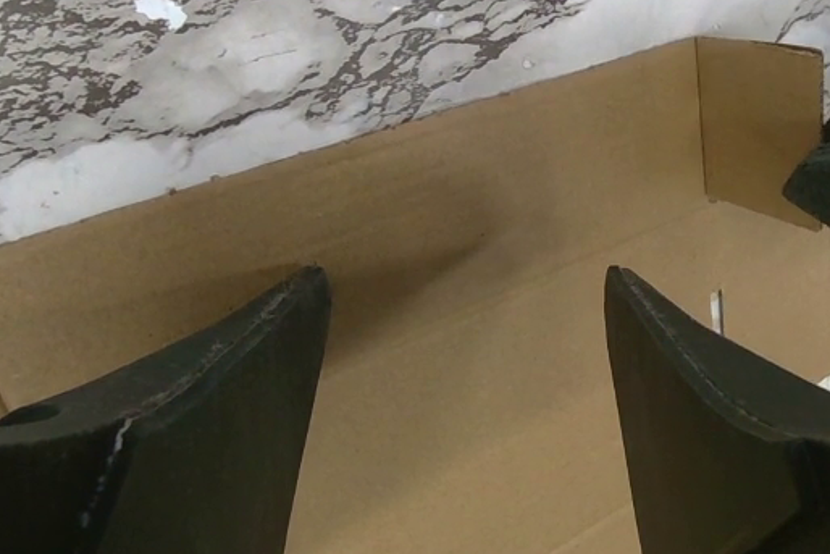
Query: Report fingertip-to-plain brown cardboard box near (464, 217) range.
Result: Around 2.2 centimetres.
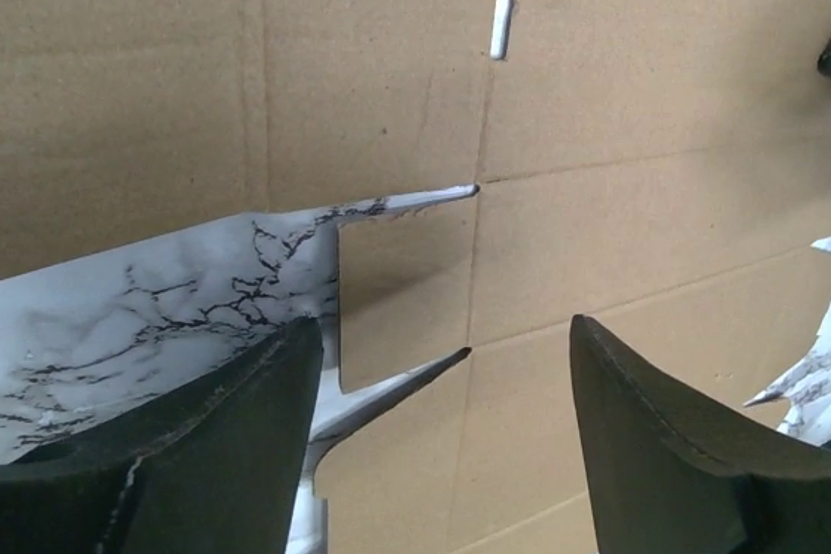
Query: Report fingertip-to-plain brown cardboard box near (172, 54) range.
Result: Around 7.9 centimetres.
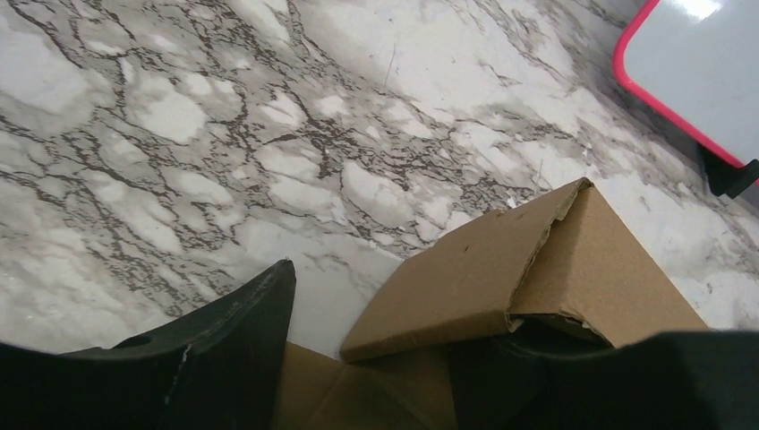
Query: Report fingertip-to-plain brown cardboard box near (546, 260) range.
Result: Around 7.7 centimetres.
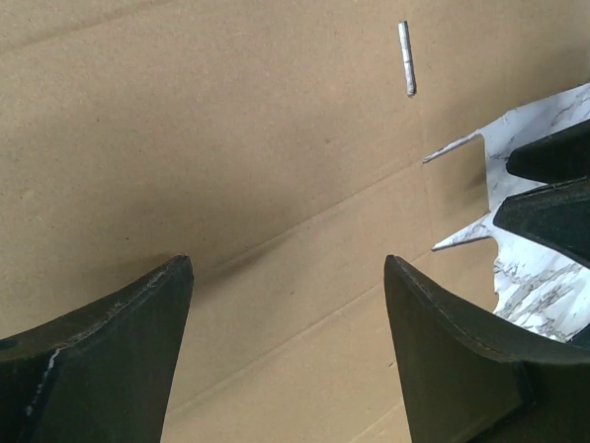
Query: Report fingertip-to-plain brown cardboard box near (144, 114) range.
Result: Around 6.7 centimetres.
